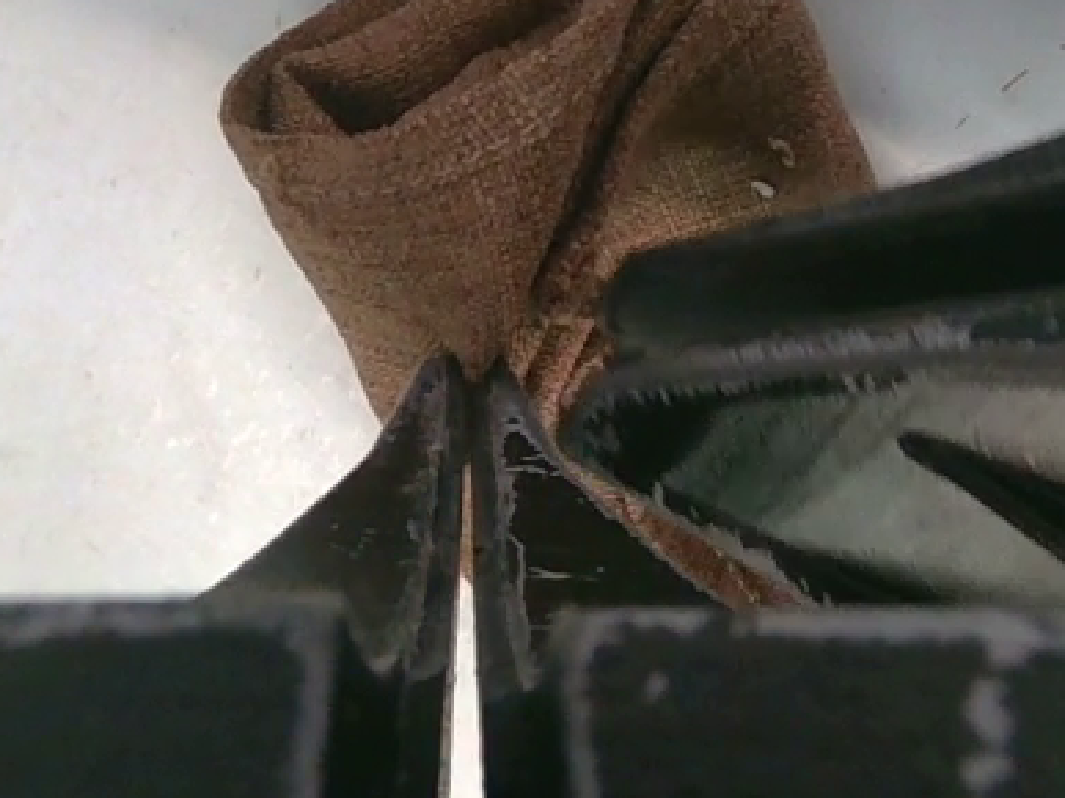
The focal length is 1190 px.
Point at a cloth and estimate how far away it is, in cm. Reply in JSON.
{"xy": [551, 105], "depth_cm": 13.7}
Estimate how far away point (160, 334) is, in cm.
18.6
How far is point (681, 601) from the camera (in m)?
0.08
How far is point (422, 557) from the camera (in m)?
0.09
